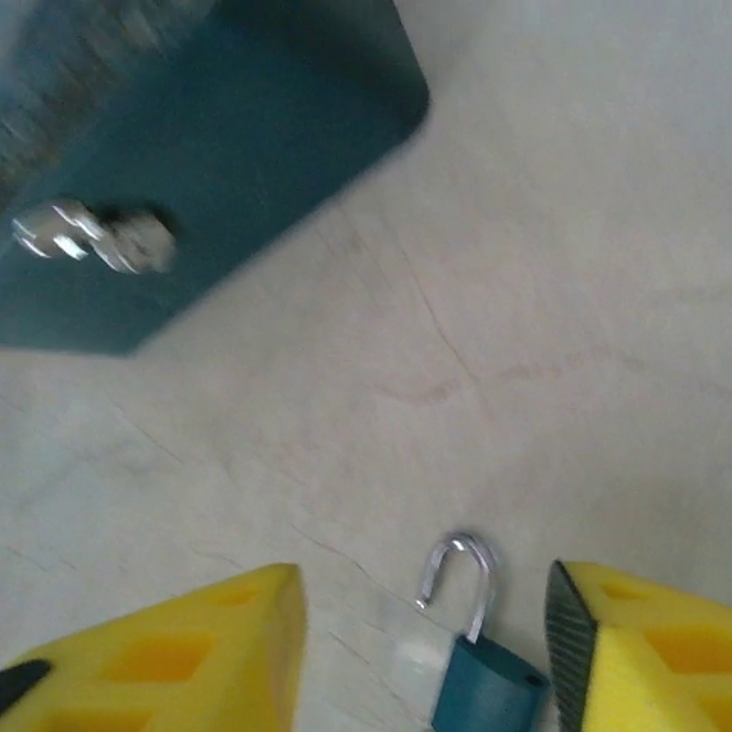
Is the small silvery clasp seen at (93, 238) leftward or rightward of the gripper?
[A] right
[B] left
B

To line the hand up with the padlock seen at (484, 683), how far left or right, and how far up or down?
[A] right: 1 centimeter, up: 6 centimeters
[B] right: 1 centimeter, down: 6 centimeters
B

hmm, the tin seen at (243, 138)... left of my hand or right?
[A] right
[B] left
B

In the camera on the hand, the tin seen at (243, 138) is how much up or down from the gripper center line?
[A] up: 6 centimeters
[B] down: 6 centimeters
A

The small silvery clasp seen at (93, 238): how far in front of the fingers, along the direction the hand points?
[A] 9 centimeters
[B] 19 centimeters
A

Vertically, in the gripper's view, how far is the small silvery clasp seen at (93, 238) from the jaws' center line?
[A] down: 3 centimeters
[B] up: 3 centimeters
B

